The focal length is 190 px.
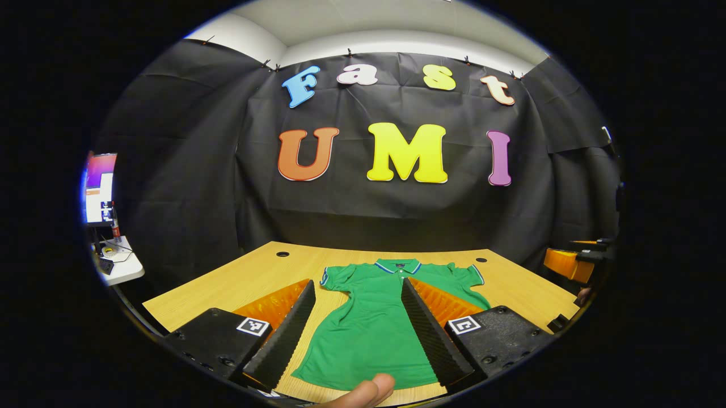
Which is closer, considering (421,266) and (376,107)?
(421,266)

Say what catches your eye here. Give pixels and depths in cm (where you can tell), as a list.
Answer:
- green polo shirt (368, 323): 29.2 cm
- monitor (99, 190)
- wooden table (227, 283): 36.0 cm

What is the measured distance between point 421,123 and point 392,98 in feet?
0.668

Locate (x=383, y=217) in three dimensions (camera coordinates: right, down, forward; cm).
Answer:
(8.8, 4.0, 74.4)

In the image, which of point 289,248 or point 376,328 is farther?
point 289,248

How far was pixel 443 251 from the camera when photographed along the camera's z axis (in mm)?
745

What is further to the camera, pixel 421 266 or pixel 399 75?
pixel 399 75

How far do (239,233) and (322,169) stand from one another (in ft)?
1.921

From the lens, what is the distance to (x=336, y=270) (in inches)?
21.23

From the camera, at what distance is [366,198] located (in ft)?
2.460

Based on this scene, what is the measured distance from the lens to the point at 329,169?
76.1cm

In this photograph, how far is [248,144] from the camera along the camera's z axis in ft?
2.466

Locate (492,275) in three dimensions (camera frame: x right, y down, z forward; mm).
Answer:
(417, 239, 435)

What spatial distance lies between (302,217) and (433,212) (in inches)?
22.39

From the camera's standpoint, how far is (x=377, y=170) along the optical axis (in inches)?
29.15

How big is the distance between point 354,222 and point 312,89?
84.5 cm

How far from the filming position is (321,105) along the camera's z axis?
0.763 metres

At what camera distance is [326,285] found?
1.419ft
